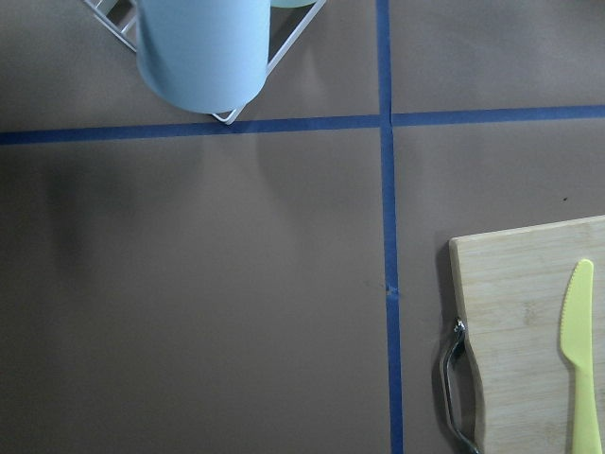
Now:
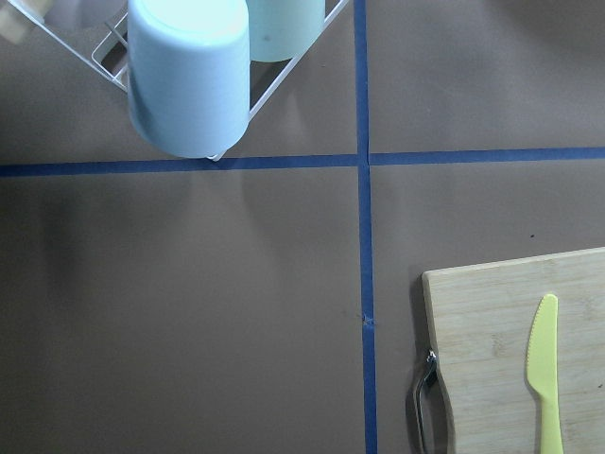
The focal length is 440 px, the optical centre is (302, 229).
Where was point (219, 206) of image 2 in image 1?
[234, 173]
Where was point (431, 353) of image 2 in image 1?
[459, 322]
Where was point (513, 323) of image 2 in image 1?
[546, 290]
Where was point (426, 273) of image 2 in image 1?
[454, 240]
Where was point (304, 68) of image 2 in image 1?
[322, 22]
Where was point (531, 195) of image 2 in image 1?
[564, 155]
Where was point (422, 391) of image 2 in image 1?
[449, 362]
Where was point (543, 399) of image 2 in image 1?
[577, 368]
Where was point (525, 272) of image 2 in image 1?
[558, 237]
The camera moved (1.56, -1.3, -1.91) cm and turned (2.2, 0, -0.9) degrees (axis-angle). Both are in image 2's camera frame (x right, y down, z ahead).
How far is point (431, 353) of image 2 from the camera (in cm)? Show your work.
Match in image 1: (459, 322)
Lens distortion: small
With the camera's turn undone = (459, 322) rotated by (-2.2, 0, 0.9) degrees = (459, 342)
Disparity in x = 459 - 431 = 28 px
Pixels from centre = 459 - 302 = 157 px
Depth = (focal length · move right - pixels from centre · move ahead) / disparity = (440 · 1.56 - 157 · (-1.91)) / 28 = (686.4 - (-299.87)) / 28 = 986.27 / 28 = 35.2 cm
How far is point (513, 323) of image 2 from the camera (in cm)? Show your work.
Match in image 1: (546, 290)
Lens distortion: small
With the camera's turn undone = (546, 290) rotated by (-2.2, 0, 0.9) degrees = (546, 311)
Disparity in x = 546 - 513 = 33 px
Pixels from centre = 546 - 302 = 244 px
Depth = (focal length · move right - pixels from centre · move ahead) / disparity = (440 · 1.56 - 244 · (-1.91)) / 33 = (686.4 - (-466.04)) / 33 = 1152.44 / 33 = 34.9 cm
